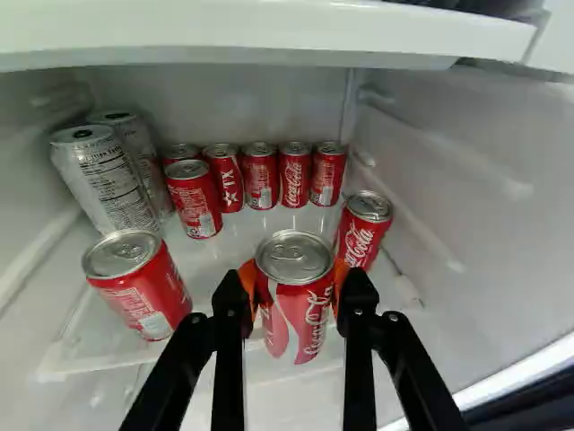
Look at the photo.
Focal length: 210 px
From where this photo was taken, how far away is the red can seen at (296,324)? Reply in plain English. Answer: That's 12.6 centimeters.
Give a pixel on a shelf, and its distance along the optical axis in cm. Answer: (235,243), 32.9 centimeters
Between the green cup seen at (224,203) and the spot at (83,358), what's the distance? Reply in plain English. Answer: I don't see any green cup in this image.
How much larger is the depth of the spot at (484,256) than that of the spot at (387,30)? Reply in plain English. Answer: It's 9.2 centimeters deeper.
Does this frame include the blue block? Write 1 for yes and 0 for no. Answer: 0
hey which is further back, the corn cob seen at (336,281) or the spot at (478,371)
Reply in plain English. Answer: I don't see any corn cob in this image.
